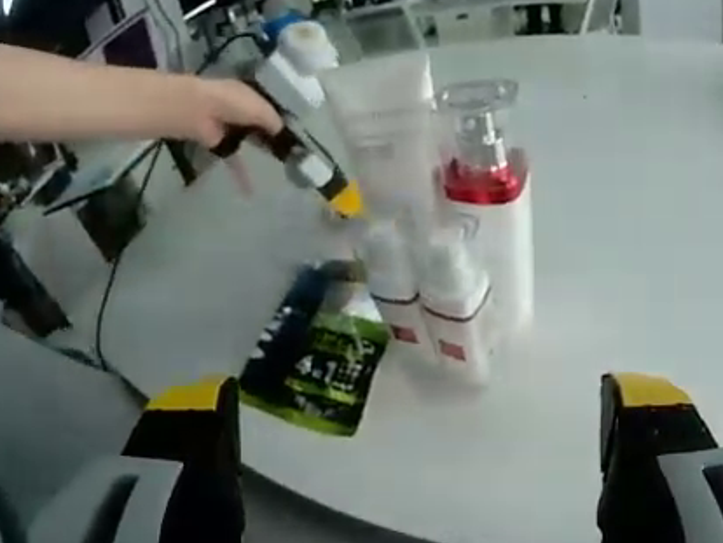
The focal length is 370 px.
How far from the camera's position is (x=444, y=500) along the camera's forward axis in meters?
0.177

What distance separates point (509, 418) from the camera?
19.9cm

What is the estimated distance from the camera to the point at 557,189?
1.085 ft

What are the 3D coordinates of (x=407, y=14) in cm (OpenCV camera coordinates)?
(20.7, -137.1, 163.0)

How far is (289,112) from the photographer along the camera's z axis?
0.306 meters

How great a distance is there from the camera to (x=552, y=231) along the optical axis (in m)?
0.293

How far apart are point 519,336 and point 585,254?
0.099 meters

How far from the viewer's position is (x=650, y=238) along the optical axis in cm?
24.3

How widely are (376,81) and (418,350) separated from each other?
150 millimetres

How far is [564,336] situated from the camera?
0.728 feet

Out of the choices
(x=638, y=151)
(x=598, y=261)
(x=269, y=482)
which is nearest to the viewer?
(x=269, y=482)

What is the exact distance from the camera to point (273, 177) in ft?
1.872

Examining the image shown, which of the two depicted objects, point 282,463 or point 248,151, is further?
point 248,151

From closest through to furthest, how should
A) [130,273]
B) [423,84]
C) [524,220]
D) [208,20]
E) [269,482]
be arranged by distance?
[423,84], [524,220], [269,482], [130,273], [208,20]

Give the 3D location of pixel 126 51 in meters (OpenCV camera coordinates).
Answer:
(-0.528, -0.431, 0.568)

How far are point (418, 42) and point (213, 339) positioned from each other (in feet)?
6.543

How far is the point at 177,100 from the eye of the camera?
257 mm

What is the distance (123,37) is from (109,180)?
0.346 m

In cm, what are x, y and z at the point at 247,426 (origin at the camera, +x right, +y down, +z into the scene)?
(-8.9, 11.8, 25.4)

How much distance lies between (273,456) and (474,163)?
0.737 ft

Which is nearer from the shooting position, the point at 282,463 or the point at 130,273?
the point at 282,463

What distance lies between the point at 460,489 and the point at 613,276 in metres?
0.192
